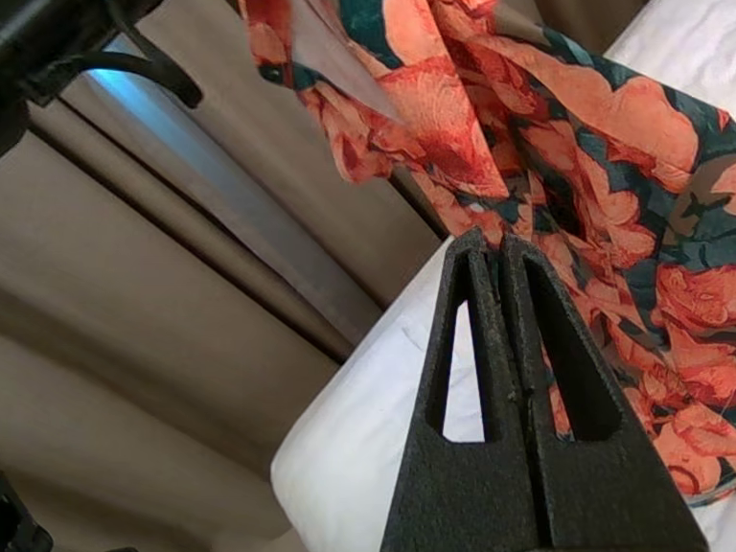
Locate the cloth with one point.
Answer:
(649, 176)

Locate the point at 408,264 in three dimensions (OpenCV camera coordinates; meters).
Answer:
(0.117, -0.035, 1.746)

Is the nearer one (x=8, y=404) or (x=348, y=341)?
(x=8, y=404)

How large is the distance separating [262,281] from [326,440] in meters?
0.732

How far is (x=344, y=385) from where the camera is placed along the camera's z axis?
3.447ft

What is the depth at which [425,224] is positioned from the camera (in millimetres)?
1746

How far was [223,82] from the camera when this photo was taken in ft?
4.474

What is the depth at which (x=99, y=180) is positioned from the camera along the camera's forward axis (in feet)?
4.382

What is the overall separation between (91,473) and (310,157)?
88.0 cm

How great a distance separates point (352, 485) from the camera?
3.066ft

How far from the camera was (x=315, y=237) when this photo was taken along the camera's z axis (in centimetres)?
166.6

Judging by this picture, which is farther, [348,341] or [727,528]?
[348,341]

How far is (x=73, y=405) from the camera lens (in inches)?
55.64

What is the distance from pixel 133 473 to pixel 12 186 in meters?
0.712

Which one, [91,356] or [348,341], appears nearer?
[91,356]

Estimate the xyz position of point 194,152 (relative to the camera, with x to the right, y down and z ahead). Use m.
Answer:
(-0.385, -0.277, 1.445)

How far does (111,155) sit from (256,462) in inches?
37.05

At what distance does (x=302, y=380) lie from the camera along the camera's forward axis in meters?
1.742
